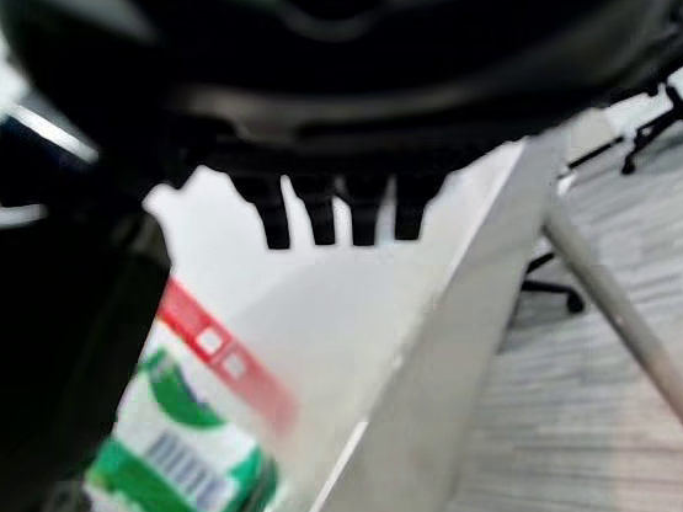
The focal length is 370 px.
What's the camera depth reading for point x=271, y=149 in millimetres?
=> ~69 millimetres.
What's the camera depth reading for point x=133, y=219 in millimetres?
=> ~65 millimetres.
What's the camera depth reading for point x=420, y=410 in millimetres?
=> ~145 millimetres.
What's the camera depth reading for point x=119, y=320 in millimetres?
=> ~65 millimetres.
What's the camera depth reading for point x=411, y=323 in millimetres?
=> ~167 millimetres.
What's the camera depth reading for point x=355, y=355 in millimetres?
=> ~185 millimetres.
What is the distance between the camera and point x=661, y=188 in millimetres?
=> ~1497 millimetres.
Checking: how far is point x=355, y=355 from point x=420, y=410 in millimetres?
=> ~49 millimetres.
